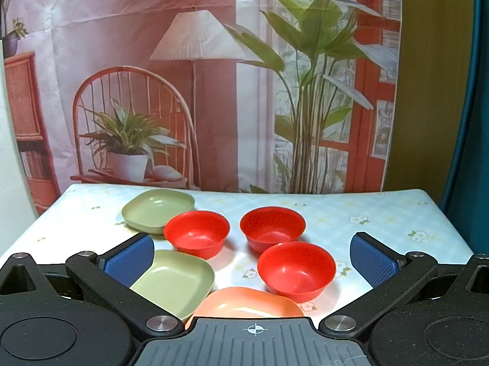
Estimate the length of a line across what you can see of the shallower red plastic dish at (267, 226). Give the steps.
Physical span ≈ 11.1 cm
Edges: (245, 235), (301, 215)
Span in the image = √((301 − 245)² + (235 − 215)²) = 59 px
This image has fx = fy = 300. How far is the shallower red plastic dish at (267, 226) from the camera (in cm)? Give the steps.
Depth = focal length × physical span / span in the image = 300 × 11.1 / 59 = 56.4 cm
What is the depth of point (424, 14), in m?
0.604
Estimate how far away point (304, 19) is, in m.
0.641
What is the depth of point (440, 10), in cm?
60.4
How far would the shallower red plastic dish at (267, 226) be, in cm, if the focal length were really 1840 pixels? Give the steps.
Depth = focal length × physical span / span in the image = 1840 × 11.1 / 59 = 346.2 cm
